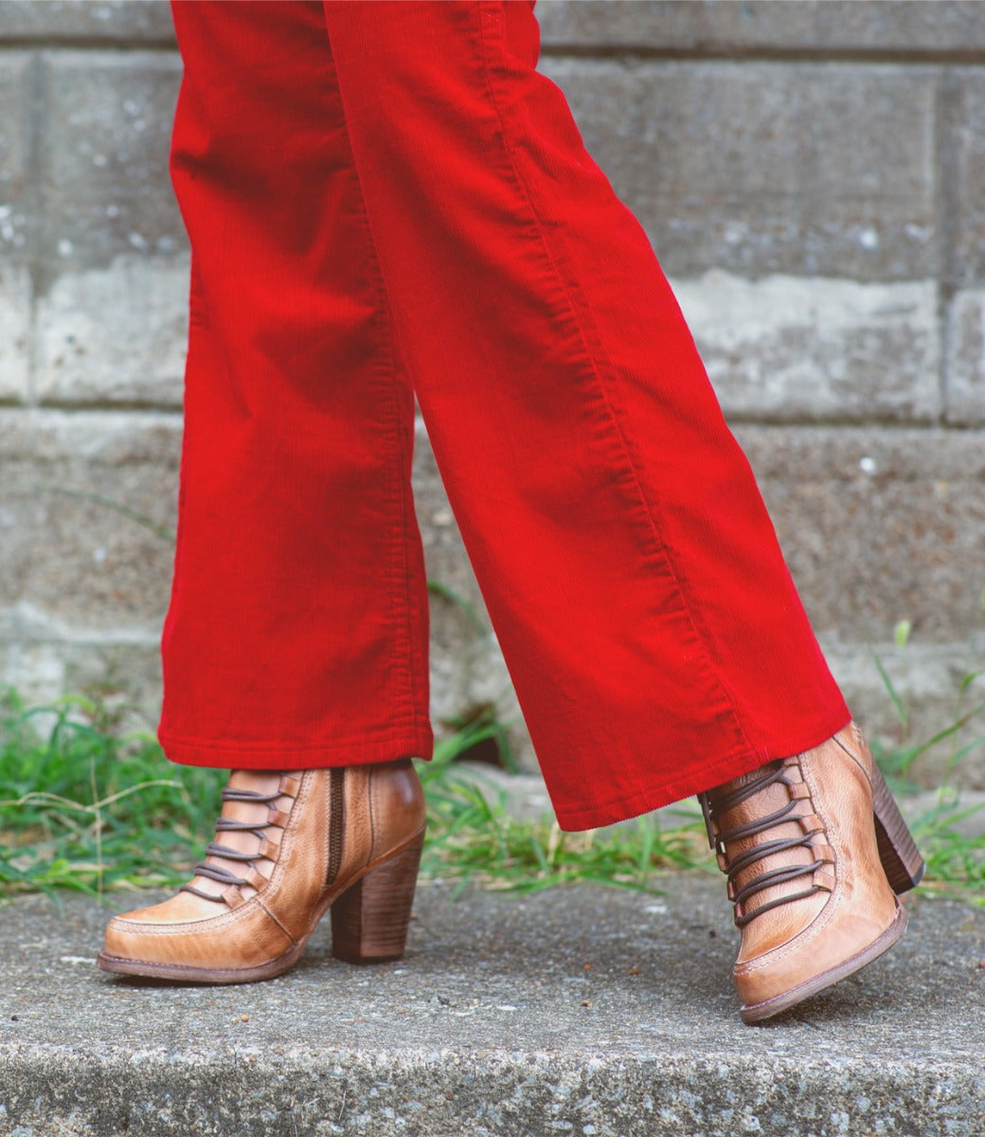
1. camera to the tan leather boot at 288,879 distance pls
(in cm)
About 127.1 centimetres.
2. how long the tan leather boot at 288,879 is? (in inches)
I'd say 10.2 inches.
